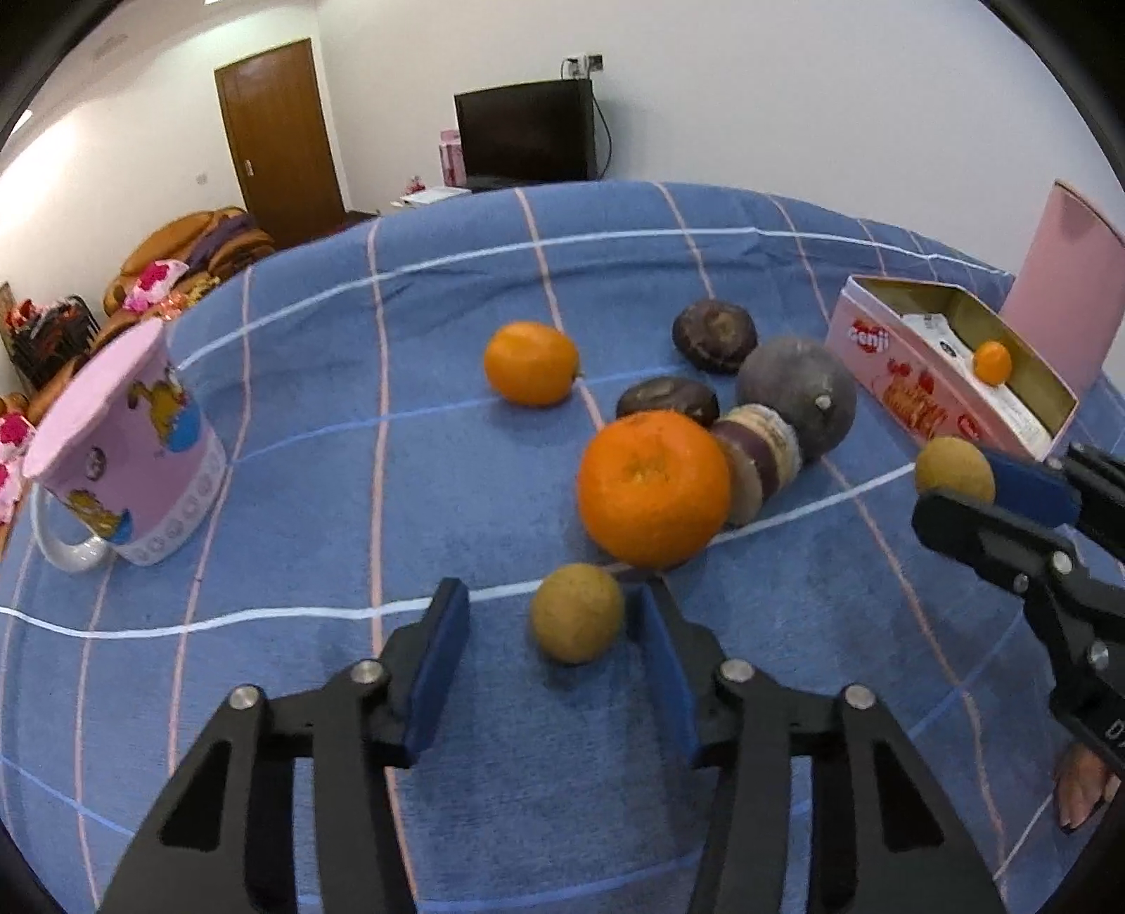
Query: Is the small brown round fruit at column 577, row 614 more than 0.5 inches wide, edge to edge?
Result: Yes.
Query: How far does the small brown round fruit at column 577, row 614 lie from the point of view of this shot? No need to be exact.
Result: Roughly 4 inches.
